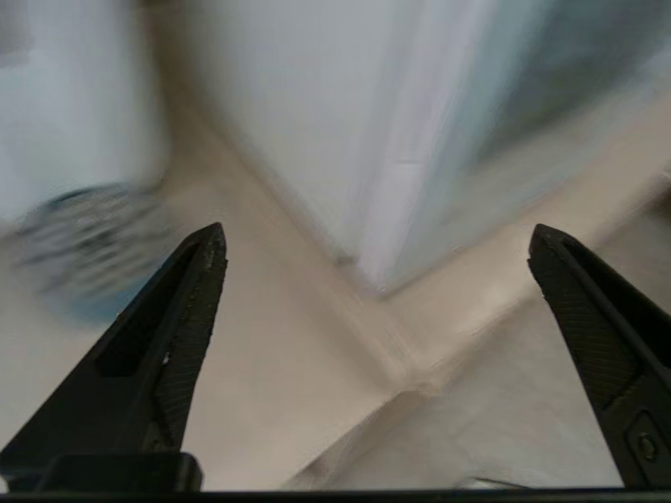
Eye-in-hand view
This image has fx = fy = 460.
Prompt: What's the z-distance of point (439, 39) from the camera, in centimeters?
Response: about 24.2cm

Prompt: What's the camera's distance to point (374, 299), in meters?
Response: about 0.444m

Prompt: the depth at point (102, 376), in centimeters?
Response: about 8.3cm

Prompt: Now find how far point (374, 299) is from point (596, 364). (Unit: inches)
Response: about 13.5in

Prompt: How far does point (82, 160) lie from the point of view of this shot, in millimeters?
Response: about 407mm

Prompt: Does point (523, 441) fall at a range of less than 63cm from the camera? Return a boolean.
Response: false

